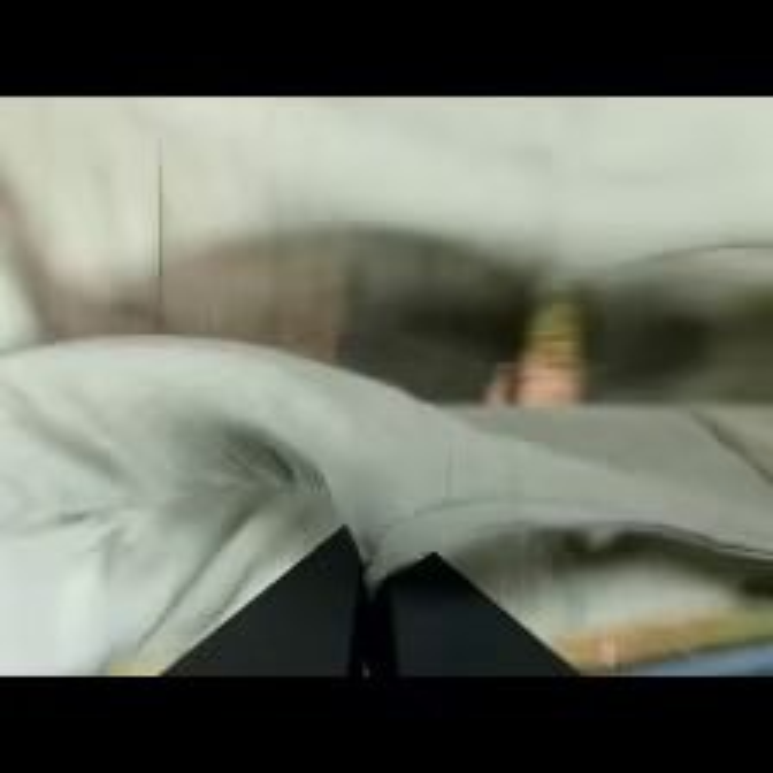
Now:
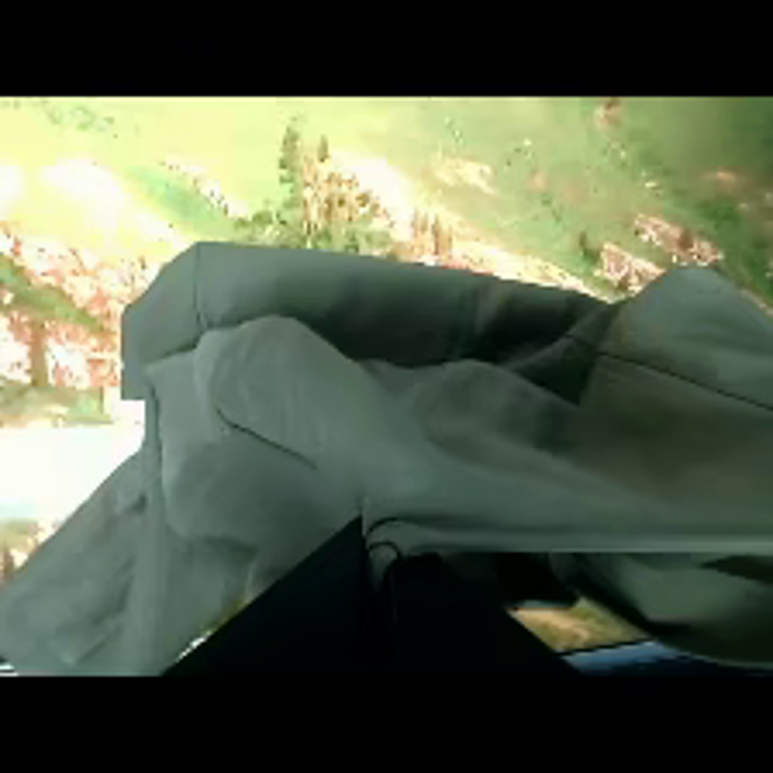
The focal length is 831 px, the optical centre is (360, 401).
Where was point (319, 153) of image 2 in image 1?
out of view
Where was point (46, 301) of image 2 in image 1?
out of view
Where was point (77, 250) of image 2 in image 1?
out of view
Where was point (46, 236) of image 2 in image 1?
out of view
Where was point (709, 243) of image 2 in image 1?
out of view
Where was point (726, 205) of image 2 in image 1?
out of view
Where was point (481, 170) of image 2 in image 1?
out of view
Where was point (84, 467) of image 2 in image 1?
out of view
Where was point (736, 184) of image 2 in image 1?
out of view
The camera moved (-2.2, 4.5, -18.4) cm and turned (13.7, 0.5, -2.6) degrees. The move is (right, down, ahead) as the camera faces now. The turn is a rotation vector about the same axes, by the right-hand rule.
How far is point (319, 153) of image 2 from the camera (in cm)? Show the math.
In image 1: out of view, so can't triangulate
Depth ≈ 45.3 cm
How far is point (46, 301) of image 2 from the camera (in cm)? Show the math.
In image 1: out of view, so can't triangulate
Depth ≈ 43.5 cm
